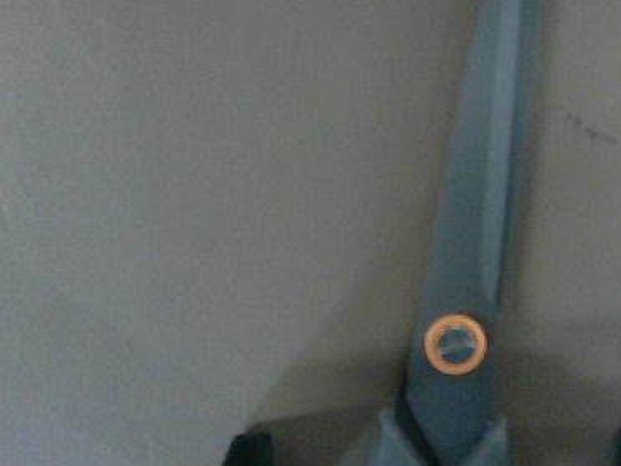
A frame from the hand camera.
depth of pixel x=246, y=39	13.6 centimetres
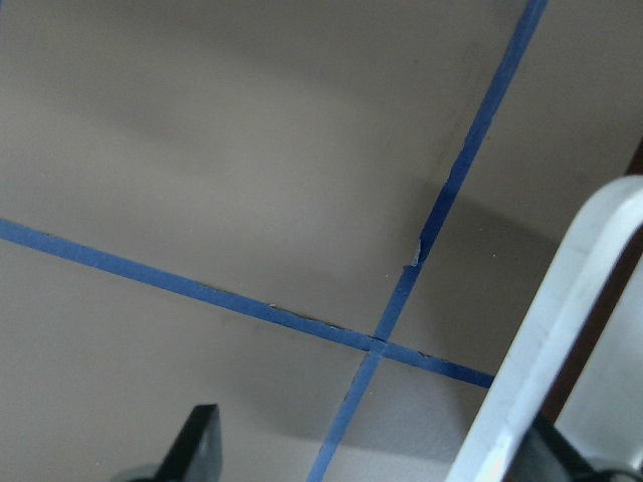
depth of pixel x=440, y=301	28.2 centimetres
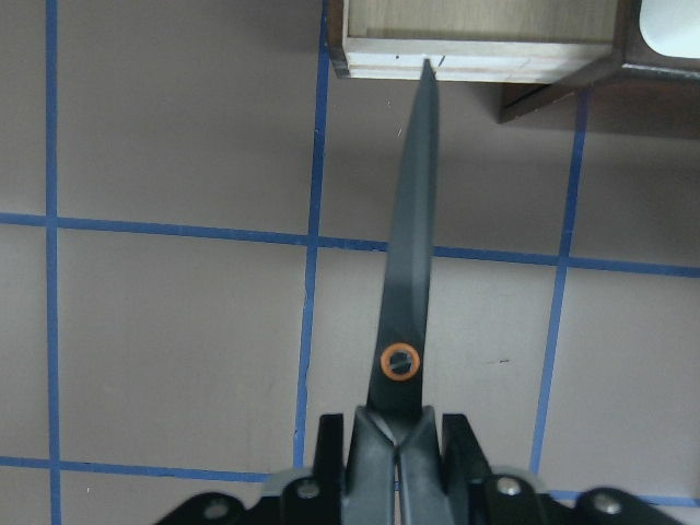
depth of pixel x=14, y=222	46.3 centimetres
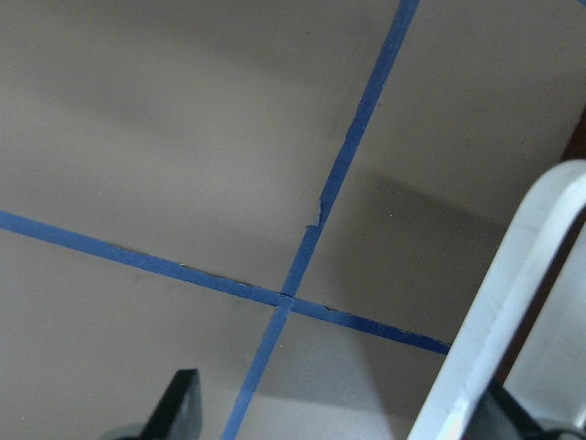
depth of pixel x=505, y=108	26.9 centimetres
